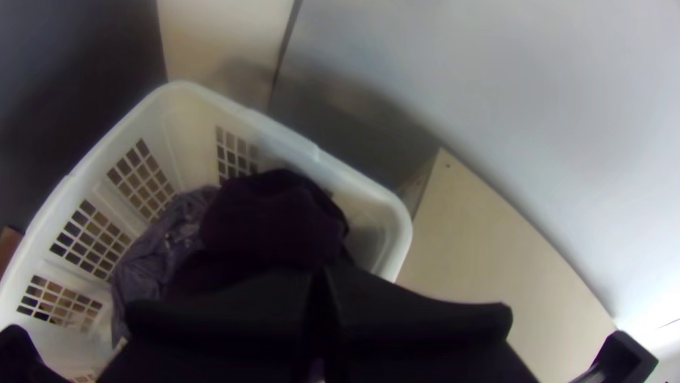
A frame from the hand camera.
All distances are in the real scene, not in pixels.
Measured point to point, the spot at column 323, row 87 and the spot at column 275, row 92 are 6.4 inches apart.
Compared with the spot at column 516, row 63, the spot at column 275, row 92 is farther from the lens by 13.4 inches.
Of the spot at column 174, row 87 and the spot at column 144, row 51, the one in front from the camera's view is the spot at column 174, row 87.
